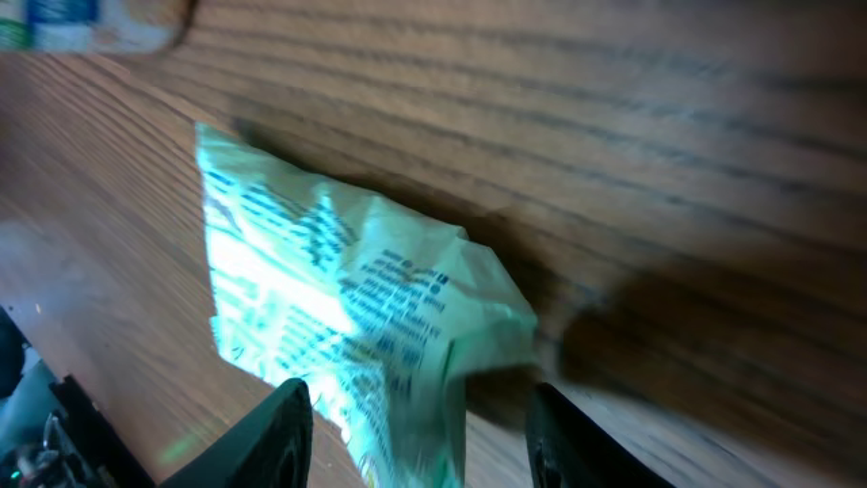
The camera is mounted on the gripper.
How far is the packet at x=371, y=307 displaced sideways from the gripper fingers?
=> 12 millimeters to the left
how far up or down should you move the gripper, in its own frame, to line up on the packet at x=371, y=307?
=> 22 millimeters up
